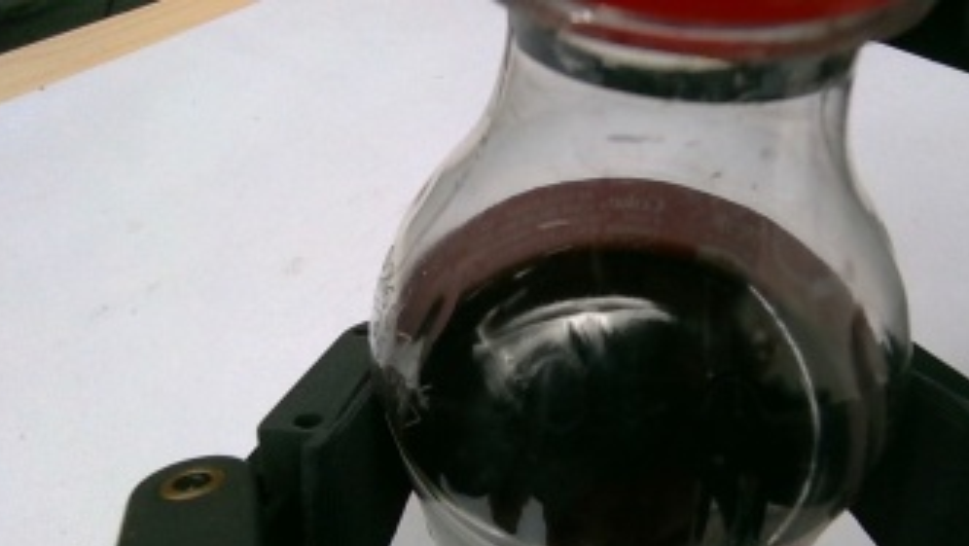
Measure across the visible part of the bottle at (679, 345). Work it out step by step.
Actual size ≈ 7.0 cm
Endpoints: (371, 333), (905, 355)
Apparent size = √((905 − 371)² + (355 − 333)²) = 534 px
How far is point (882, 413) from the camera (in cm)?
8.0
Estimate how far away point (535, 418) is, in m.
0.071
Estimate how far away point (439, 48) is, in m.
0.395
